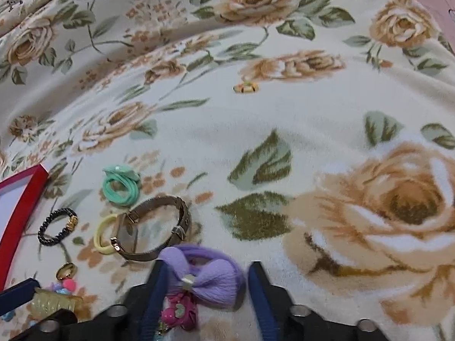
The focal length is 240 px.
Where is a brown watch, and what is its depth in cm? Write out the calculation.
Position in the image: (125, 239)
Edges: (115, 250), (187, 207)
Size in the image = sqrt((187 - 115)^2 + (250 - 207)^2) = 84 px
Real size ≈ 6.3 cm
Depth = focal length * real size / size in the image = 240 * 6.3 / 84 = 18.0 cm
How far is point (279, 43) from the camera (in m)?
0.34
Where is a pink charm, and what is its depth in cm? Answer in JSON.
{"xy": [181, 313], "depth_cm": 11.8}
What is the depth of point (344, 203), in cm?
13.5
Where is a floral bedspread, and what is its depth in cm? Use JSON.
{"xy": [282, 87], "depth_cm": 24.2}
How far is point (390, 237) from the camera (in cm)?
10.6
